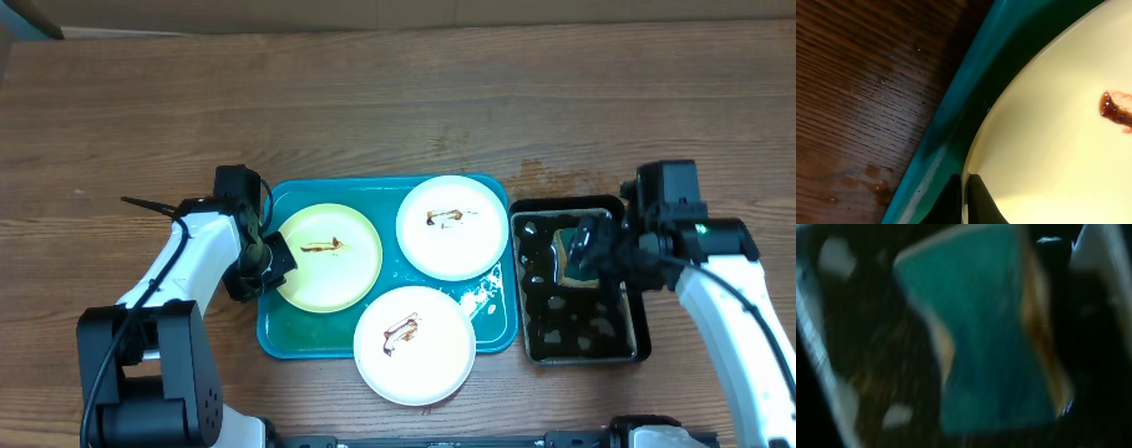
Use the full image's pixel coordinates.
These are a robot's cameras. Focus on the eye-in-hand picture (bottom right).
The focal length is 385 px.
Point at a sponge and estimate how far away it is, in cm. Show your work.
Location: (984, 327)
Edge pixels: (954, 227), (1016, 428)
Span in the image = sqrt((1016 - 954)^2 + (428 - 227)^2) = 210 px
True span ≈ 9.3 cm
Depth = focal length * true span / span in the image = 385 * 9.3 / 210 = 17.1 cm
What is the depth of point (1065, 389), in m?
0.19
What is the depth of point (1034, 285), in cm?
18.6
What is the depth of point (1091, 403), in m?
0.19
